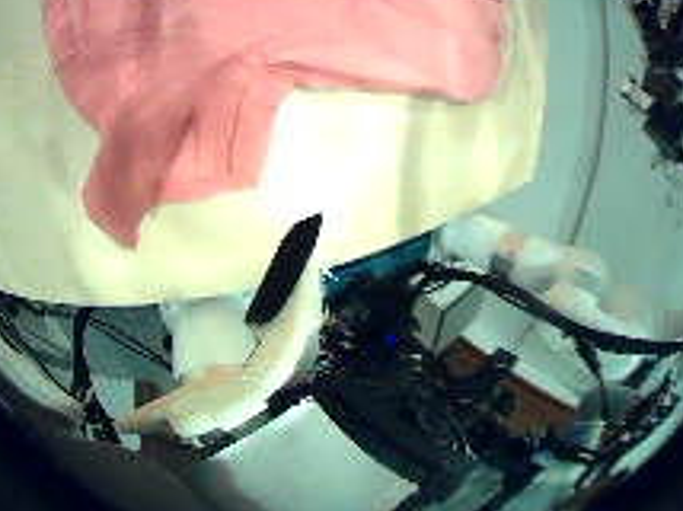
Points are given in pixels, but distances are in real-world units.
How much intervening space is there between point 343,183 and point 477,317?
1.583 meters

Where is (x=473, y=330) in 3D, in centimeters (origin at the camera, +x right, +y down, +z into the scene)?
(81.2, 55.1, 152.6)

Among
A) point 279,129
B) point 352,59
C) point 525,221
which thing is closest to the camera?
point 352,59

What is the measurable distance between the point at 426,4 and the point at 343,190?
9.69 inches

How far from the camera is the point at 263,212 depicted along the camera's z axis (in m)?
0.227

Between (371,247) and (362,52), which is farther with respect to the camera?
(371,247)

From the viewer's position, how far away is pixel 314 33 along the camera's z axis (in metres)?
0.135

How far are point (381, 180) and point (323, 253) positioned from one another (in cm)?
10.9

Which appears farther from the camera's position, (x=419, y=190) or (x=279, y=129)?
(x=419, y=190)

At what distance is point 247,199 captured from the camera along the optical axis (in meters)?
0.212

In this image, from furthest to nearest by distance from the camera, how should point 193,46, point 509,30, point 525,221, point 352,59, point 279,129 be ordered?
point 525,221 → point 509,30 → point 279,129 → point 352,59 → point 193,46

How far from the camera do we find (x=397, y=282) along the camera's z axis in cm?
49.3

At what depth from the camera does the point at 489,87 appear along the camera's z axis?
10.29 inches

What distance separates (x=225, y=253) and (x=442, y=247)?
0.398 m

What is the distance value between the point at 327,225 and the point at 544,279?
0.336 metres

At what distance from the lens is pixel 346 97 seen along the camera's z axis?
0.642ft

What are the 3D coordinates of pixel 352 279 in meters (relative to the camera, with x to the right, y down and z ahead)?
(0.018, 0.039, 0.416)

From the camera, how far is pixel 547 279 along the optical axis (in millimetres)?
317

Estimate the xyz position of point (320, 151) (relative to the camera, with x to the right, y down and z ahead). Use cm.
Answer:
(-2.1, -9.7, 21.8)

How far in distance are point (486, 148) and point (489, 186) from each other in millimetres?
93

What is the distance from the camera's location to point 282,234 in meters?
0.251

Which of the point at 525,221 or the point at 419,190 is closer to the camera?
the point at 419,190

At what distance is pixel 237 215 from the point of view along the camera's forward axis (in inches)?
8.54
